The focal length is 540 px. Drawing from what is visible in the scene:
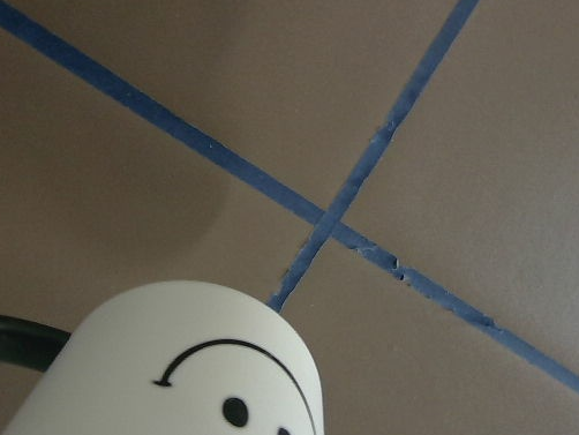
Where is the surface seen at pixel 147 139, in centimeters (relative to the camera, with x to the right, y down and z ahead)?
(-6.7, -3.7, 25.3)

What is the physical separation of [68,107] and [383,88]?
0.15m

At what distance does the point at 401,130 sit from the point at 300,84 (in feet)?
0.20

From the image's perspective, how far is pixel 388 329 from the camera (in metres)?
0.31

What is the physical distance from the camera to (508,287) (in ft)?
1.07

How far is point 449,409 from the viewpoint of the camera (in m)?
0.34

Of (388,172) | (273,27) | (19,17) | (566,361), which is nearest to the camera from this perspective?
(19,17)

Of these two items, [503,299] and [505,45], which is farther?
[503,299]

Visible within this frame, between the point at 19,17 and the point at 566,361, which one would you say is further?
the point at 566,361

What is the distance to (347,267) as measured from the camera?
296mm

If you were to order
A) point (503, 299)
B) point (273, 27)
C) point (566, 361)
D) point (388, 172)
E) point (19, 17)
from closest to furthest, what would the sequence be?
point (19, 17)
point (273, 27)
point (388, 172)
point (503, 299)
point (566, 361)

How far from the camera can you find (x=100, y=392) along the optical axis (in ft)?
0.37

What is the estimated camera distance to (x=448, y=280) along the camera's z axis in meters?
0.32

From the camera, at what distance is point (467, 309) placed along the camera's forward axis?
32.3cm

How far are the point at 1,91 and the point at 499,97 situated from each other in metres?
0.25

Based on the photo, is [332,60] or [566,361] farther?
[566,361]

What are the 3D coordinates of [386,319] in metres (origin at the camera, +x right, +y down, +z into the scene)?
(0.056, 0.059, 0.310)

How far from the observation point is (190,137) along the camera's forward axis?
10.14 inches

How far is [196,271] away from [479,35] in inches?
7.57

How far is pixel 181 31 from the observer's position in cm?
24.7

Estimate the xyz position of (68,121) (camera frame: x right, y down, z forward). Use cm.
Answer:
(-10.0, -4.3, 24.2)

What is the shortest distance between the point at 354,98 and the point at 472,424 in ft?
0.73

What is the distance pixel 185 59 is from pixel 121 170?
60 millimetres
